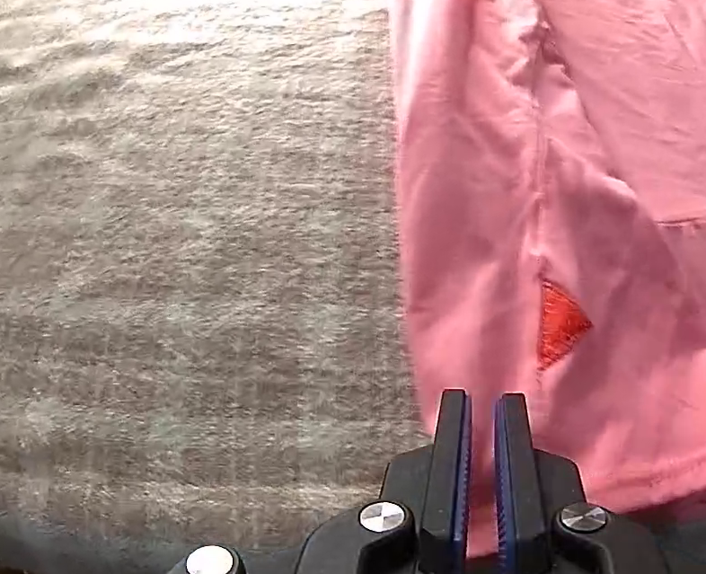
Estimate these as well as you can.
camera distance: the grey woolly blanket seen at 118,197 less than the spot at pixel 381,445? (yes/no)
no
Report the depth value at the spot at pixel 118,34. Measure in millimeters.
267 millimeters
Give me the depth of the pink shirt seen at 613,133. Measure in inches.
9.6 inches
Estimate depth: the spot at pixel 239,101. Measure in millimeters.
241 millimeters
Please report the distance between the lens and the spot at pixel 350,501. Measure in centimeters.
15.3 centimeters
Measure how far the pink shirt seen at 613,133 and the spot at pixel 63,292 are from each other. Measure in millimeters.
254 millimeters
